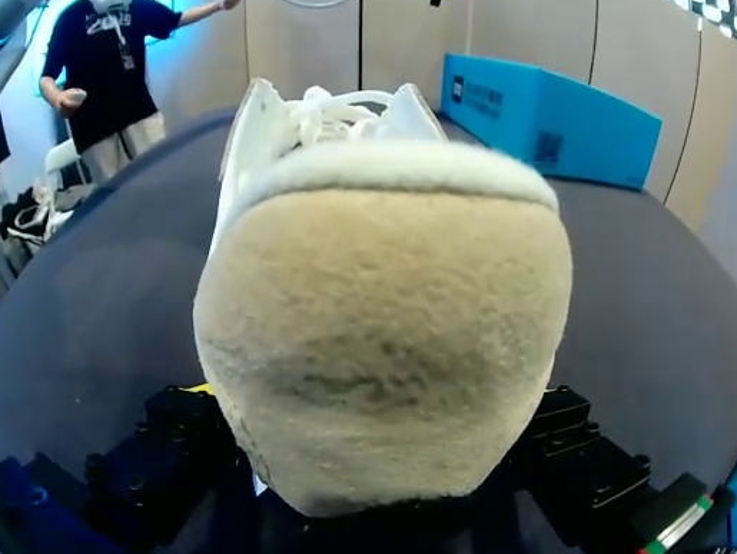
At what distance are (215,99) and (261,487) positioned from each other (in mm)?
2158

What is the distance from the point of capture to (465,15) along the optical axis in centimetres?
115.1

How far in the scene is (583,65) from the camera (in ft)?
3.741

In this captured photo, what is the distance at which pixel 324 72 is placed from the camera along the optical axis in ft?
4.442

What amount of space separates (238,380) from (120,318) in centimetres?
17.9

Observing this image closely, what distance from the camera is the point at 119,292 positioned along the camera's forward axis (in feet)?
0.559

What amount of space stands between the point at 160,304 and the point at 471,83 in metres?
0.533

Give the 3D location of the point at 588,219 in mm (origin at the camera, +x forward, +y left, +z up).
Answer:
(258, -238, 59)

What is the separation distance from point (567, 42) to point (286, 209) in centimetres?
209.3

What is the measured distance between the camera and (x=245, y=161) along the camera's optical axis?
89 mm

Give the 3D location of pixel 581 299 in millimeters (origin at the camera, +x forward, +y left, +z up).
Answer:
(174, -150, -18)

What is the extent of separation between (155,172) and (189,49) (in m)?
1.833

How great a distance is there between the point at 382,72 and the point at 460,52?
49.2cm

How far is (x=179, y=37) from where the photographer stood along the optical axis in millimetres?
1201

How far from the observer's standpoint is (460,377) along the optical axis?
0.154 feet

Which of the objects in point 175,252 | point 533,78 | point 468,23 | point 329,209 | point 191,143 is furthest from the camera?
point 468,23

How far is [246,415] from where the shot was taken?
53mm

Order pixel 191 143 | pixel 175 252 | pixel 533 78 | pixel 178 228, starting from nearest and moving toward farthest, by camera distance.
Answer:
pixel 175 252 < pixel 178 228 < pixel 533 78 < pixel 191 143

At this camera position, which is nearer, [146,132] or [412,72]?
[146,132]

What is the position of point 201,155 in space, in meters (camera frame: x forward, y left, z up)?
(0.385, 0.259, 0.185)

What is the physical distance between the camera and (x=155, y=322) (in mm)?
154

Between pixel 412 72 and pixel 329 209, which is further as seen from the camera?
pixel 412 72

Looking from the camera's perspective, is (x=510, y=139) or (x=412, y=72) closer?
(x=510, y=139)
